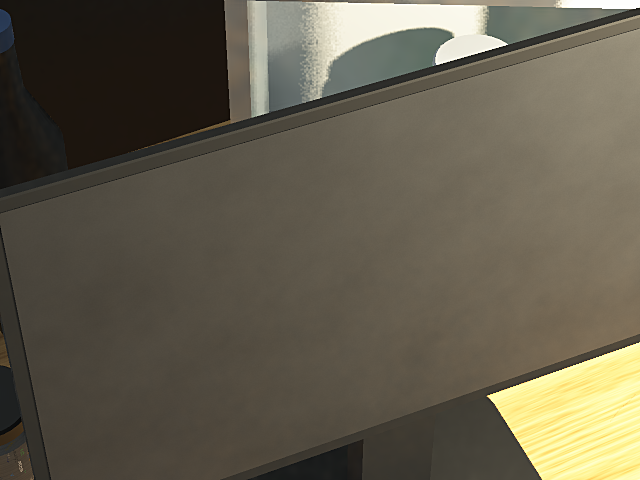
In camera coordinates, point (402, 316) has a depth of 1031 millimetres.
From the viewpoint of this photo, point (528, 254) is 1040 millimetres away.
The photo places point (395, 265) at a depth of 993 millimetres.
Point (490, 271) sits 1036 millimetres from the camera.
